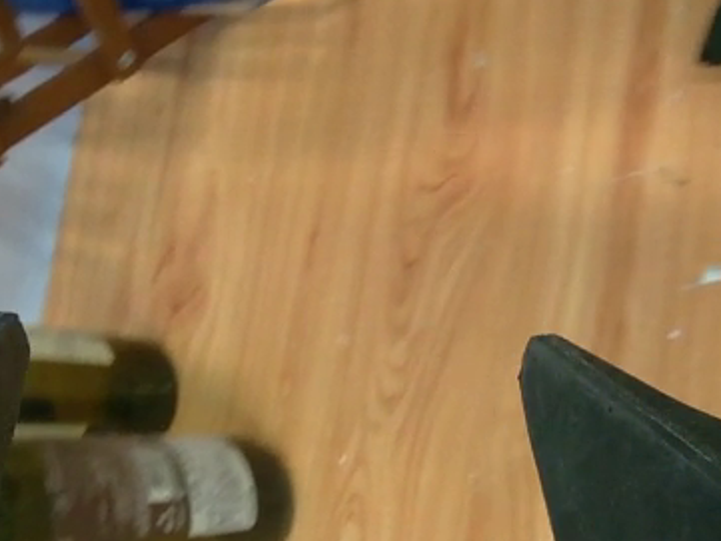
[INFO] the point at (x=326, y=112) depth: 51 cm.
[INFO] distant one of the point at (x=52, y=344), the point at (x=534, y=246): The point at (x=52, y=344).
[INFO] 3D dist the point at (x=326, y=112) to the point at (x=52, y=344): 21 cm.
[INFO] the point at (x=196, y=446) depth estimate: 44 cm.
[INFO] far object the point at (x=134, y=248) vs the point at (x=258, y=370): The point at (x=134, y=248).
[INFO] the point at (x=20, y=230) z-depth: 66 cm.
